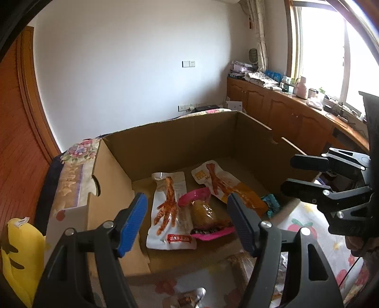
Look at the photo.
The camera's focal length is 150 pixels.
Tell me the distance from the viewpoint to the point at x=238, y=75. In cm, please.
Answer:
162.0 centimeters
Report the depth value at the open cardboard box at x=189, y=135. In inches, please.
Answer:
12.0 inches
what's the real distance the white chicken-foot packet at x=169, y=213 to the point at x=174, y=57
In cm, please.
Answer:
178.1 centimeters
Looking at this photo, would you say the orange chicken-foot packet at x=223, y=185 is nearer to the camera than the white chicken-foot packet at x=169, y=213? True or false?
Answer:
False
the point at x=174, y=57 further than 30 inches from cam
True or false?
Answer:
True
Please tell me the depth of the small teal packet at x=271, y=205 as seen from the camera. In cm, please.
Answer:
23.5 centimeters
